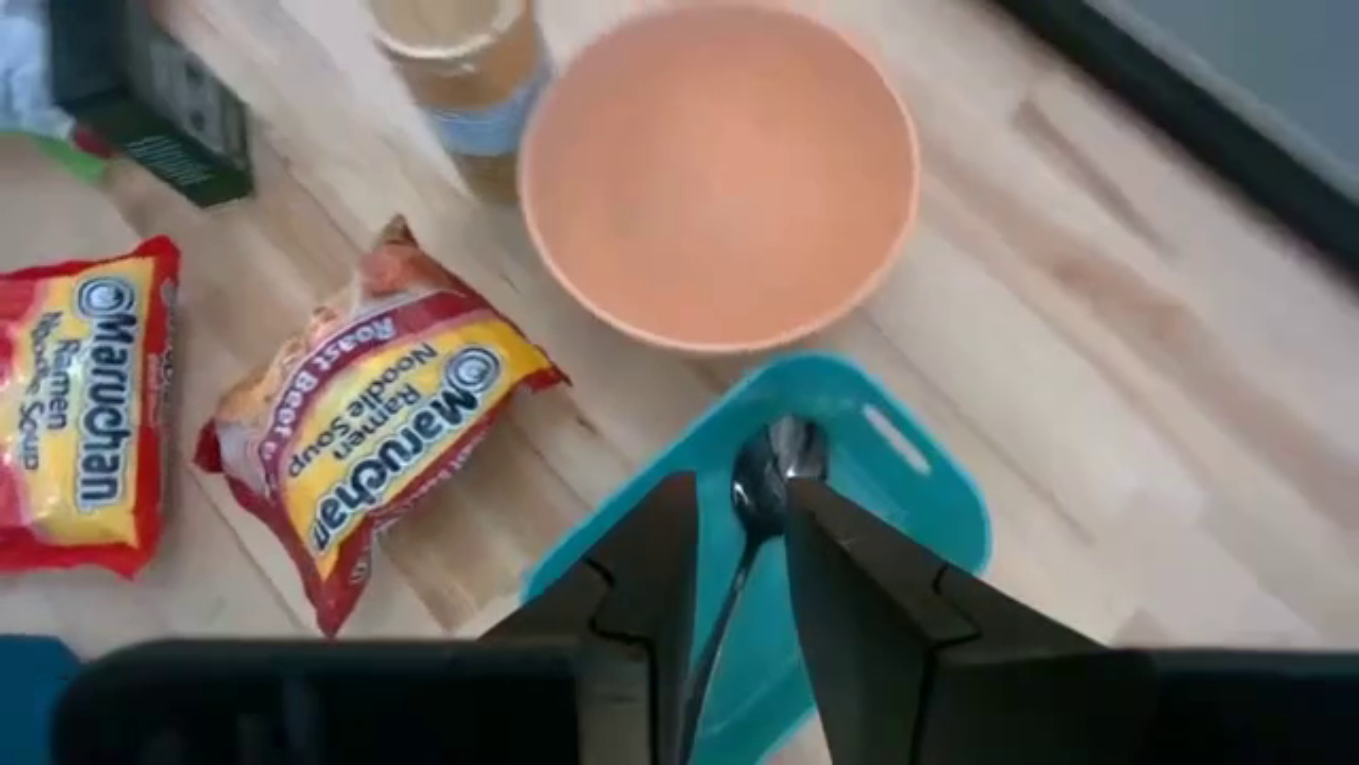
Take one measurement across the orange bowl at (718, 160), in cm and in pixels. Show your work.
Real size ~ 14.8 cm
Edges: (521, 177), (918, 177)
Size in the image = 918 - 521 = 397 px
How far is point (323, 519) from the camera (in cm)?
24.5
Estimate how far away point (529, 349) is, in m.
0.278
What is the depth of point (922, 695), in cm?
6.0
